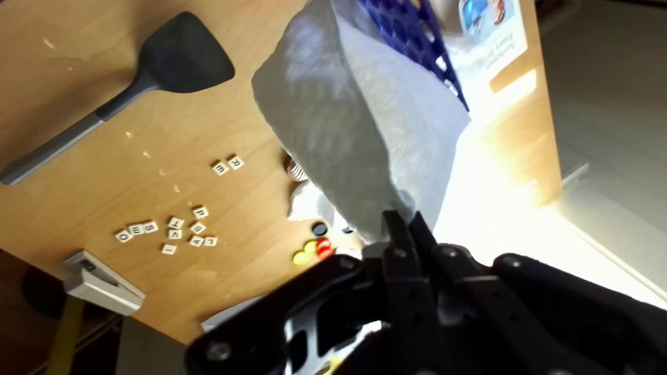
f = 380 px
What's the depth of the towel in this frame in inches? Format: JSON
=> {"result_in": 6.9}
Any idea how far the towel at (333,114) is from the stapler at (104,285) in inches? Format: JSON
=> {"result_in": 24.1}
How much length does the stapler have in inches? Format: JSON
=> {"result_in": 5.5}
